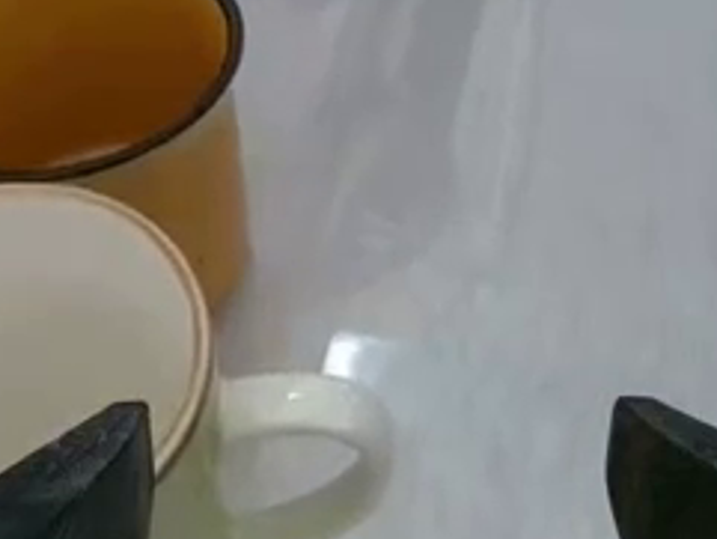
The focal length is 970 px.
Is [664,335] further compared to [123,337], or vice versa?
[664,335]

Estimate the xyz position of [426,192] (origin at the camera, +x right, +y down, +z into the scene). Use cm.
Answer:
(2.6, -3.1, 38.8)

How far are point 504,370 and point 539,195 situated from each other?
86 mm

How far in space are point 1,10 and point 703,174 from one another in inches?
10.74

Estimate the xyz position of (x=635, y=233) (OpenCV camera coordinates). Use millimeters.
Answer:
(104, -13, 374)

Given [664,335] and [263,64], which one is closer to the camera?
[664,335]

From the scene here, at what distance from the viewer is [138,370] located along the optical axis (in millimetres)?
189

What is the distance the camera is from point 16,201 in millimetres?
218

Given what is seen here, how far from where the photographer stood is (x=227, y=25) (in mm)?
297

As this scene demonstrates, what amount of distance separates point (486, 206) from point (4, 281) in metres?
0.219

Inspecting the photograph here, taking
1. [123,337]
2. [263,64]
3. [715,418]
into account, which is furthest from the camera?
[263,64]

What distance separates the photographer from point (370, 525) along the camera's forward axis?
11.68 inches

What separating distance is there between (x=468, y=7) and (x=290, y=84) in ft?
0.325

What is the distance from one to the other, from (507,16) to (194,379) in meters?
0.321

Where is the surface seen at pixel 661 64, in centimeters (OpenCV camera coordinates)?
(13.3, -9.1, 43.7)

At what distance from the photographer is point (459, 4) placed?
0.465 meters

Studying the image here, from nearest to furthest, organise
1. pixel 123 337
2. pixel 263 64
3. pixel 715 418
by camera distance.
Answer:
pixel 123 337
pixel 715 418
pixel 263 64

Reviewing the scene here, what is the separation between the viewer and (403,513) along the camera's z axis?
30.0 centimetres

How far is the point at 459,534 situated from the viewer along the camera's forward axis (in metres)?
0.296

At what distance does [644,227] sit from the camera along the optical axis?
0.375m

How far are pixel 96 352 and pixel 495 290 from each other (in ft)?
0.633

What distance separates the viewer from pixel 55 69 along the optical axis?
1.120ft

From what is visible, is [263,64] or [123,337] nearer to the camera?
[123,337]
